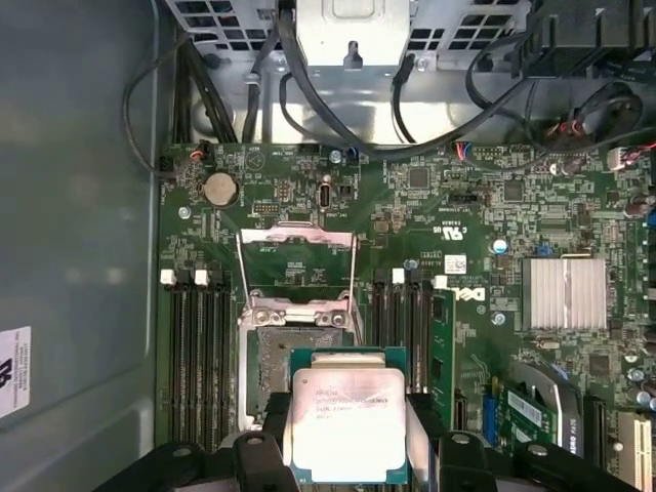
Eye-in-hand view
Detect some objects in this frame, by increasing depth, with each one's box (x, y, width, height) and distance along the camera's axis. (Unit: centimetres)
- black cable: [279, 10, 249, 150]; 18.5 cm
- black cable: [122, 35, 67, 144]; 22.5 cm
- silver heatsink: [523, 258, 84, 72]; 23.5 cm
- green motherboard: [156, 145, 497, 305]; 23.8 cm
- blue connector: [482, 395, 15, 52]; 23.8 cm
- black memory slot: [419, 281, 15, 112]; 24.3 cm
- black memory slot: [387, 284, 18, 62]; 24.4 cm
- black memory slot: [406, 282, 15, 111]; 24.4 cm
- black memory slot: [371, 270, 16, 76]; 24.6 cm
- black cable: [242, 26, 36, 116]; 24.6 cm
- black memory slot: [187, 288, 15, 154]; 24.8 cm
- black memory slot: [218, 281, 14, 158]; 24.9 cm
- black memory slot: [169, 290, 14, 149]; 24.9 cm
- black memory slot: [199, 290, 15, 162]; 25.0 cm
- black cable: [279, 73, 69, 76]; 25.5 cm
- black cable: [392, 54, 24, 90]; 25.9 cm
- black cable: [183, 39, 55, 105]; 26.6 cm
- black cable: [171, 56, 21, 88]; 27.1 cm

